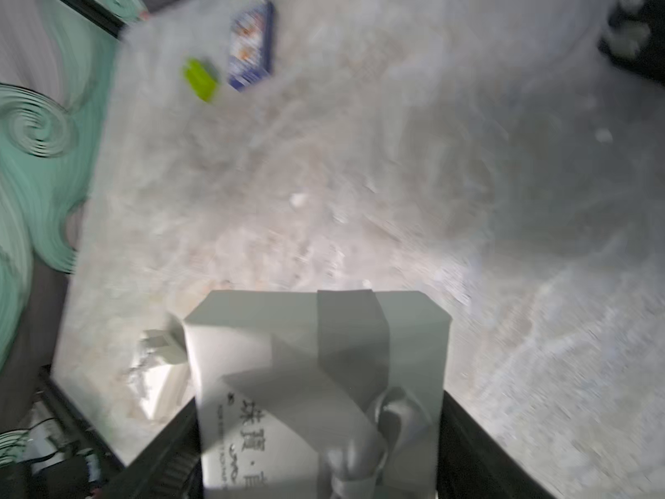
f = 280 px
Prompt: How far from the camera would you say the surface at [265, 374] is?
Response: 7.4 cm

Prompt: The surface at [394, 76] — depth?
Response: 28.1 cm

Prompt: Work out how far the surface at [394, 76] is from the surface at [265, 374].
Response: 29.3 cm

